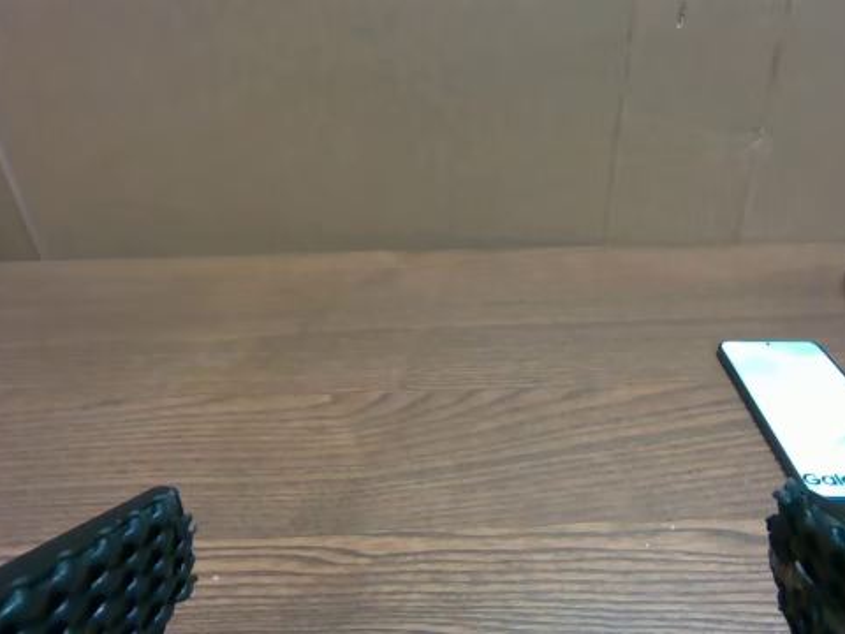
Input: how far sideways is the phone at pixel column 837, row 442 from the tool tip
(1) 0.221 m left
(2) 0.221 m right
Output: 2
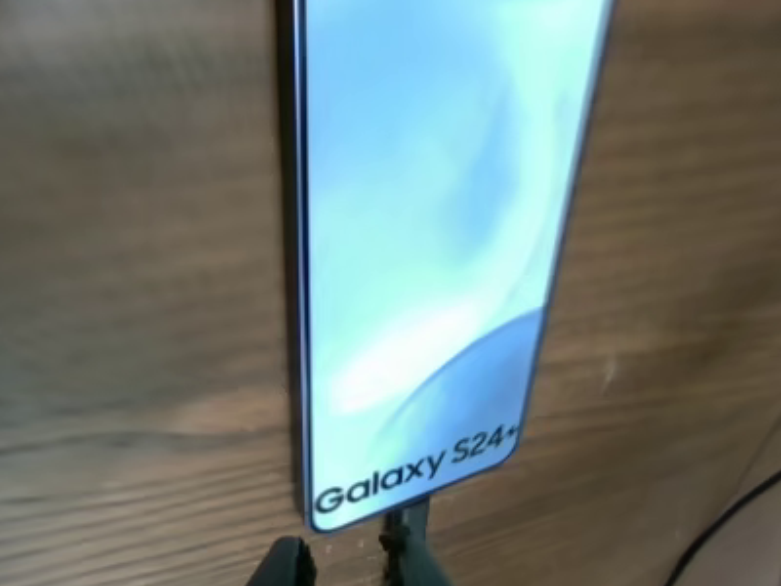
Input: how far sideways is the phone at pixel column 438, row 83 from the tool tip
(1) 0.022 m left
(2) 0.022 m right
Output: 2
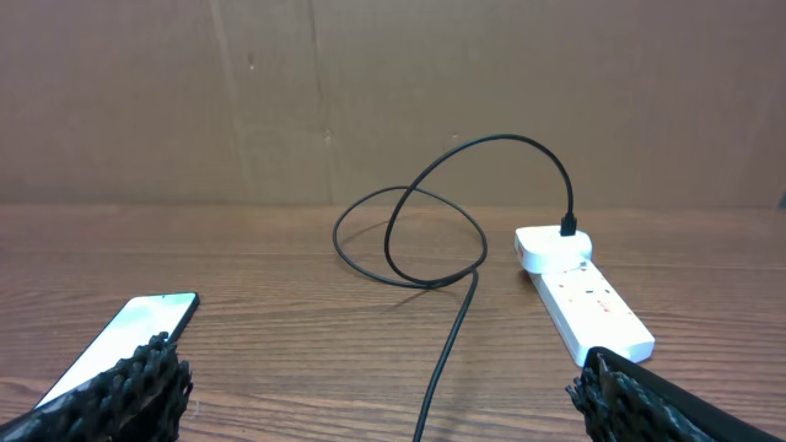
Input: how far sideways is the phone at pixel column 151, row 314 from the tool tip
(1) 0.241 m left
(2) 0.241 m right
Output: 1
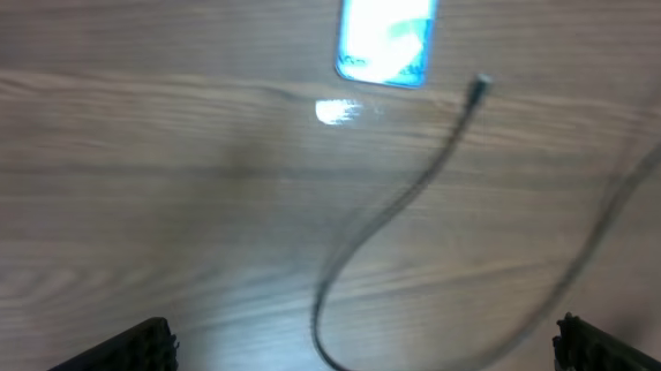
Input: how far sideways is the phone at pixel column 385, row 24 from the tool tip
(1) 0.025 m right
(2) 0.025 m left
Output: 1
